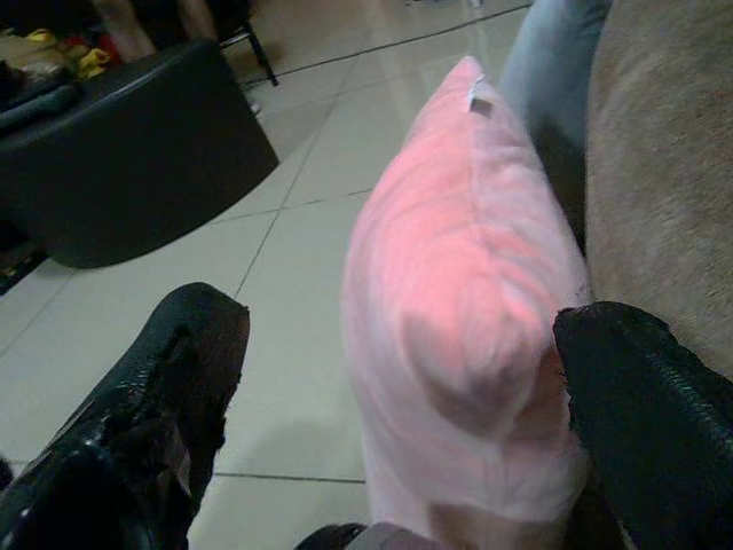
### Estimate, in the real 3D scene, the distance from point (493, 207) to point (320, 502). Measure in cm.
It comes to 45.0 cm.

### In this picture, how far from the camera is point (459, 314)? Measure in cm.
Roughly 15.0 cm.

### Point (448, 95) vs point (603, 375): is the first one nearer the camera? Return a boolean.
false

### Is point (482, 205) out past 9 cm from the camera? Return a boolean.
true

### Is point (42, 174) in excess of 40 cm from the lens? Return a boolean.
true

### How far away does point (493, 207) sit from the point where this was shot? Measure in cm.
Approximately 19.0 cm.

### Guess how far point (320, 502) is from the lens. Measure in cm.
It's roughly 52.2 cm from the lens.

